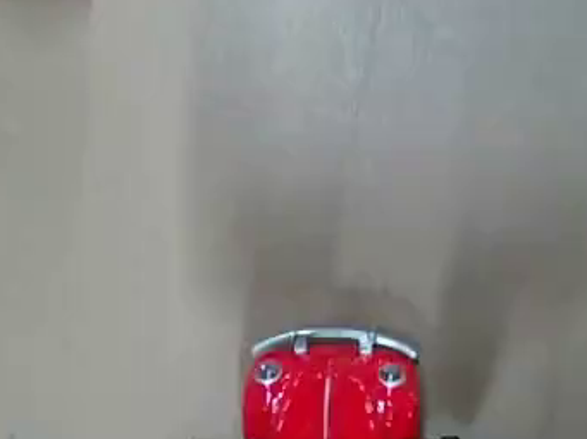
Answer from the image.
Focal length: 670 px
estimated depth of the channel seen at (x=415, y=49) ... 0.17 m
measured depth of pixel (x=38, y=384) ... 0.20 m
3D dist pixel (x=128, y=393) to the channel seen at (x=415, y=49) ... 0.12 m
pixel (x=93, y=68) z distance from camera ... 0.19 m
